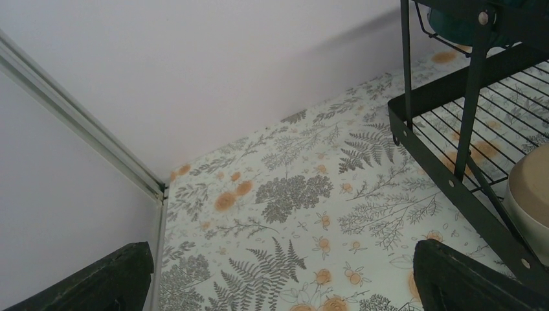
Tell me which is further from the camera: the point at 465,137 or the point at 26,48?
the point at 26,48

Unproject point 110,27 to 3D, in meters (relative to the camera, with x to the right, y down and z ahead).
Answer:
(-0.248, -0.190, 0.416)

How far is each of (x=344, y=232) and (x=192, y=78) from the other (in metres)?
0.359

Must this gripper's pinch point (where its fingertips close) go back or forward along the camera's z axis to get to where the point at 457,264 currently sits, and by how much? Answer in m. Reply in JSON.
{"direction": "back", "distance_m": 0.024}

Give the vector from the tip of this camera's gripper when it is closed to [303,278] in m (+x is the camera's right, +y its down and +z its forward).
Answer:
(0.034, 0.123, 0.259)

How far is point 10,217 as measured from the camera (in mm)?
325

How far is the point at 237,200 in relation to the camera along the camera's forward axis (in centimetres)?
48.6

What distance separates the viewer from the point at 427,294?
85mm

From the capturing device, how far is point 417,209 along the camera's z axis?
1.179ft

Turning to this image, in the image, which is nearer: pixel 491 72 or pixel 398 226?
pixel 398 226

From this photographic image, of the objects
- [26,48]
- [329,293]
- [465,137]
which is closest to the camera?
[465,137]

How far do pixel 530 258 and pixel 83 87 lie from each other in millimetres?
613

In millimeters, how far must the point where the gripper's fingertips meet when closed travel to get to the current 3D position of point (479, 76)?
207

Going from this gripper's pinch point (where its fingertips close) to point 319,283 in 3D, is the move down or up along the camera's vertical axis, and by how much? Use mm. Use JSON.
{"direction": "down", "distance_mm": 124}

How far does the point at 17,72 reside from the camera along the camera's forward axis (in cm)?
40.2

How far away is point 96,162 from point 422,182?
0.533m

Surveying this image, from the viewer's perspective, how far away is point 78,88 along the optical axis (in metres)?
0.464

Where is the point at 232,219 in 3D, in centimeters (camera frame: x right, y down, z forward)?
(-7.1, 10.6, 46.3)

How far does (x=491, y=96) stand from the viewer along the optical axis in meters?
0.430

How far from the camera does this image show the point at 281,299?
34.7cm

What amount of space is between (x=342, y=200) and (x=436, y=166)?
13.3 centimetres

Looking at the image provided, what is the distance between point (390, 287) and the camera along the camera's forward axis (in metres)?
0.311

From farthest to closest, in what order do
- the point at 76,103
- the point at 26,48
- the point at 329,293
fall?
1. the point at 76,103
2. the point at 26,48
3. the point at 329,293

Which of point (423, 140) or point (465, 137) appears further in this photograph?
point (423, 140)

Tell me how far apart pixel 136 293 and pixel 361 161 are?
0.403 m

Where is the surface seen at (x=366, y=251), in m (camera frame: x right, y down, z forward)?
(0.113, 0.120, 0.349)

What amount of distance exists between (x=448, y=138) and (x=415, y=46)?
23.2cm
